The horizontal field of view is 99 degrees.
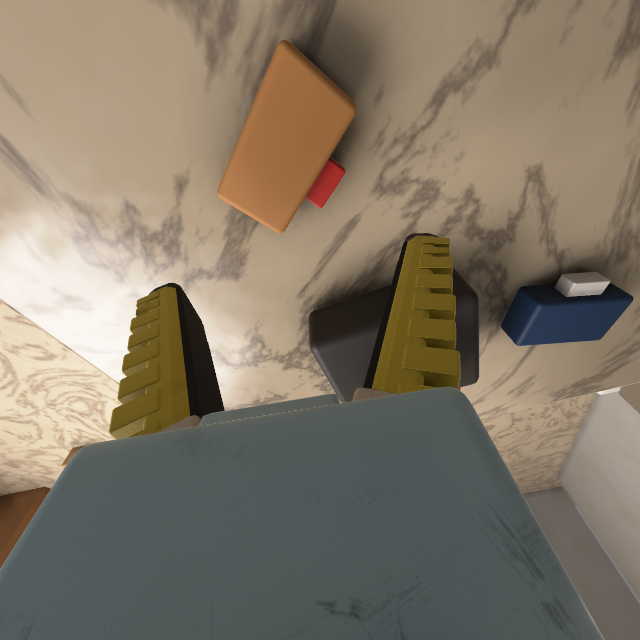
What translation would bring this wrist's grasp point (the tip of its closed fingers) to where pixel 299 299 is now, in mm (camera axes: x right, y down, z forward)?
(-5, 0, 102)

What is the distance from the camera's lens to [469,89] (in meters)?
0.15

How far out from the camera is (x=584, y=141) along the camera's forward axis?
0.17m

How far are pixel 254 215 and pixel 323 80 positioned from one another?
0.07m

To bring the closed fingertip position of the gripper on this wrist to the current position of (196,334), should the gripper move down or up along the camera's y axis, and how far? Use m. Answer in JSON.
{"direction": "down", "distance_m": 0.024}

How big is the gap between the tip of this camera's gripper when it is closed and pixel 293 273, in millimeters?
88

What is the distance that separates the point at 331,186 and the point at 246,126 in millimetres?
54

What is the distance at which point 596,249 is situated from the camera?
0.23 metres

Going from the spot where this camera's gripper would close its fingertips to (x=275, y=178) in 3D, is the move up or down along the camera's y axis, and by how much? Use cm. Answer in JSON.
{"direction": "up", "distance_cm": 6.1}

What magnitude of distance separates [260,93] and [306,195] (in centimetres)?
5.2

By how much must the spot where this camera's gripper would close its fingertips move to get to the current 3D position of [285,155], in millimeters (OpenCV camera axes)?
(-6, -70, 8)

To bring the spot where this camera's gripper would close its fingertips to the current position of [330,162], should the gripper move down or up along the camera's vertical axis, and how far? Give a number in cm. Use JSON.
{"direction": "up", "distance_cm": 7.1}

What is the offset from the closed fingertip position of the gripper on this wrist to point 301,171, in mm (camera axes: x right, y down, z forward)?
(2, -64, 13)

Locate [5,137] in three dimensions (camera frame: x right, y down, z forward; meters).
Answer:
(-0.181, -0.105, 0.158)

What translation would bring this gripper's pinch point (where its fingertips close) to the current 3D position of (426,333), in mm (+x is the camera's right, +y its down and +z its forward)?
(42, 22, -64)

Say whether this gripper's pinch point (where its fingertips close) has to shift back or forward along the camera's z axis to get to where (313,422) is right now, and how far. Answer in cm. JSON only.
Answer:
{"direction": "back", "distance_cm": 8.9}

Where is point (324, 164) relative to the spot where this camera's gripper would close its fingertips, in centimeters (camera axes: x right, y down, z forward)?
(1.5, -6.8, 1.3)

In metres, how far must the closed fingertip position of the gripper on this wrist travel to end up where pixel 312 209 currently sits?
0.08

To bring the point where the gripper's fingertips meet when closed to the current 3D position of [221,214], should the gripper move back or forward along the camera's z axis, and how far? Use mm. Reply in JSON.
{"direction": "forward", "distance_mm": 53}

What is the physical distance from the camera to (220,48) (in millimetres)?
139
